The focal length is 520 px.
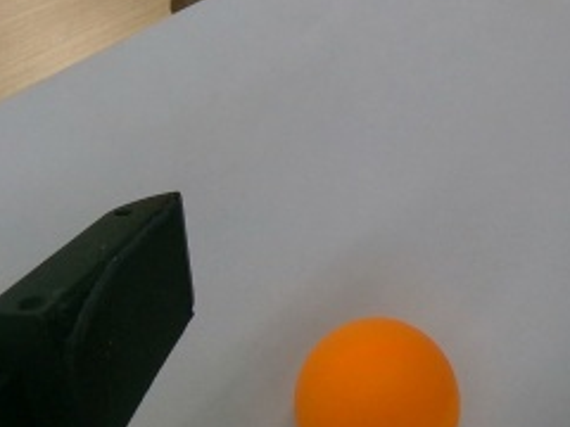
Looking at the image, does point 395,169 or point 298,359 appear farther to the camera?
point 395,169

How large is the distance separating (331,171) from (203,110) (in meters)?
0.056

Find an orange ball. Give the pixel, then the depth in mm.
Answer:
(376,399), 113 mm

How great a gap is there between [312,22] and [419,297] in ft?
0.440

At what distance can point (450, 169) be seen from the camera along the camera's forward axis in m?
0.183

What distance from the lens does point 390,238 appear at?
0.170 m

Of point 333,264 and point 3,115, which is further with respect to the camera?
point 3,115

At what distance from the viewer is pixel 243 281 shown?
0.543 feet

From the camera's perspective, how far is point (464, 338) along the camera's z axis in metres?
0.151

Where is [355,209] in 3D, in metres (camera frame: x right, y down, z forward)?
(0.025, -0.001, 0.177)

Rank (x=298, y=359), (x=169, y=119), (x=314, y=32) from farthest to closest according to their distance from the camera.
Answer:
1. (x=314, y=32)
2. (x=169, y=119)
3. (x=298, y=359)

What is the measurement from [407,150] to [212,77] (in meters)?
0.084

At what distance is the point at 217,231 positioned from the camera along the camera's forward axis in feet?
0.575

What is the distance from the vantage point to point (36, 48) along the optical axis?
0.830 feet

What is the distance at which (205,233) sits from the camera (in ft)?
0.574

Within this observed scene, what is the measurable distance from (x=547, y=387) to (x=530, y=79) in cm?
12.9

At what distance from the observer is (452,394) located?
0.118 metres

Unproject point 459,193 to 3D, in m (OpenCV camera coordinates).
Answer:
(0.063, -0.007, 0.178)
